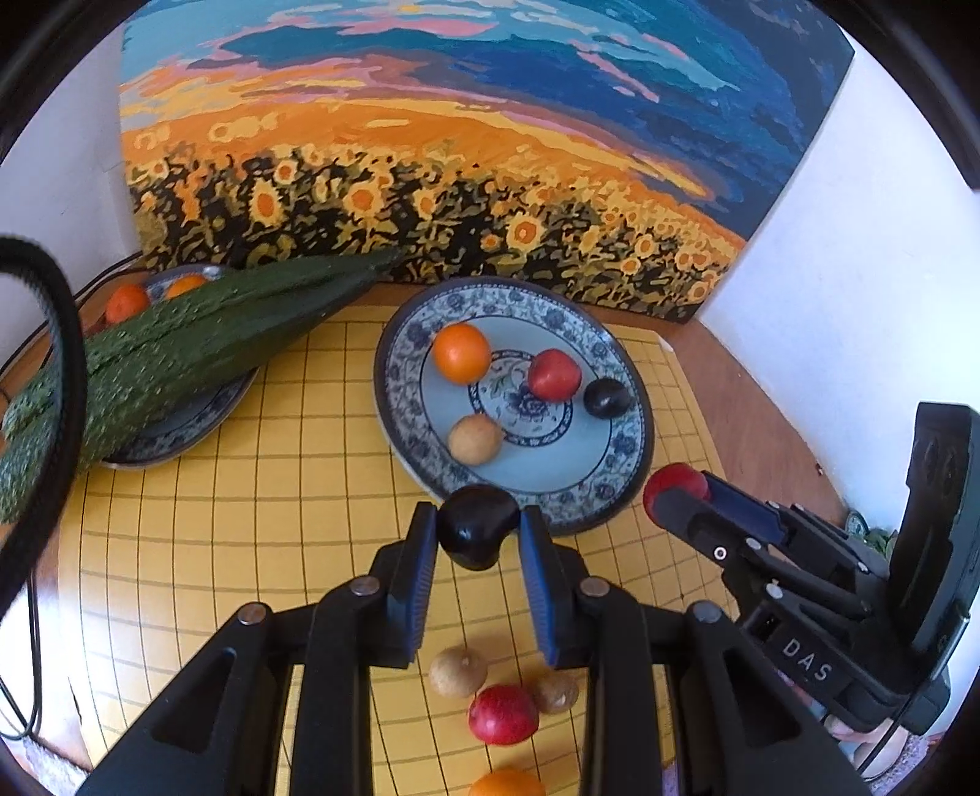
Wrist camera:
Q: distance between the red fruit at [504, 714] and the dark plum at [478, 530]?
8.8 cm
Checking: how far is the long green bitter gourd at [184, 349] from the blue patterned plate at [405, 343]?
12.2 cm
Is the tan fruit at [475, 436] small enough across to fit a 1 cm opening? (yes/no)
no
